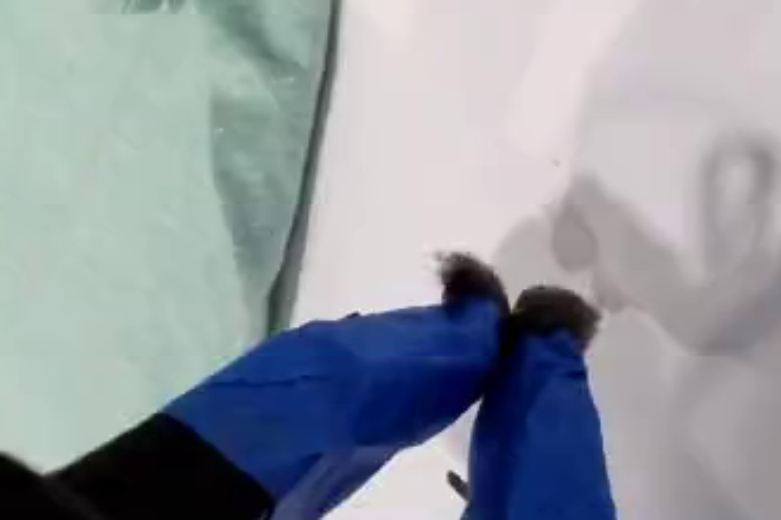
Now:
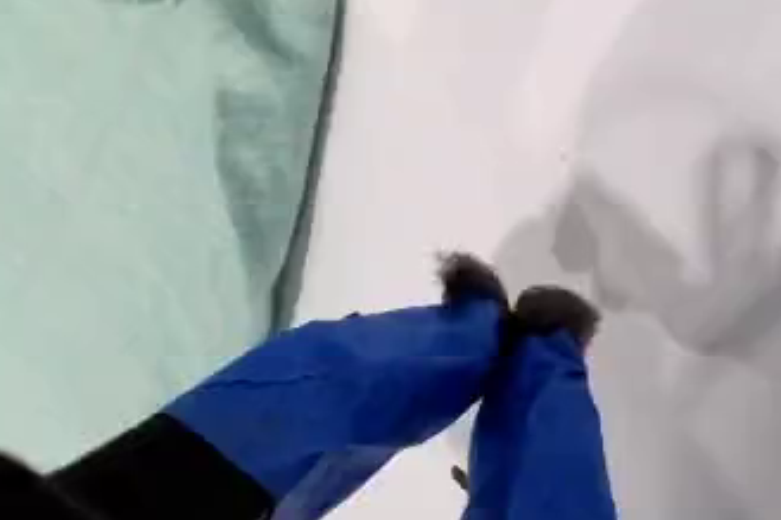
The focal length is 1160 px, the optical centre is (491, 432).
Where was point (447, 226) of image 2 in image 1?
[444, 228]
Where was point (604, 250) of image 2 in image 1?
[603, 250]
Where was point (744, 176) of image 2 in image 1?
[742, 179]
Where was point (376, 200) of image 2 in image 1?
[373, 205]
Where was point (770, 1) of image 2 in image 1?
[765, 5]
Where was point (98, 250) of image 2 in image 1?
[96, 256]
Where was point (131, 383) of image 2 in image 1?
[129, 388]
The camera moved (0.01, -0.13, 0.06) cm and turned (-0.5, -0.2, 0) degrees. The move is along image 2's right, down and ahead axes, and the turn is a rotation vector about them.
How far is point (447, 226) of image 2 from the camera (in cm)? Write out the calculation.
Same point in image 1: (444, 228)
Lens distortion: small
Without the rotation = (444, 228) rotated by (0.5, 0.2, 0) degrees = (448, 218)
Shift in y = 218 − 226 = -8 px, too small to triangulate
Depth ≈ 19.5 cm
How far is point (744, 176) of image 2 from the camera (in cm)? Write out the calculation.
Same point in image 1: (742, 179)
Lens distortion: small
Without the rotation = (742, 179) rotated by (0.5, 0.2, 0) degrees = (747, 168)
Shift in y = 168 − 176 = -8 px, too small to triangulate
Depth ≈ 15.9 cm
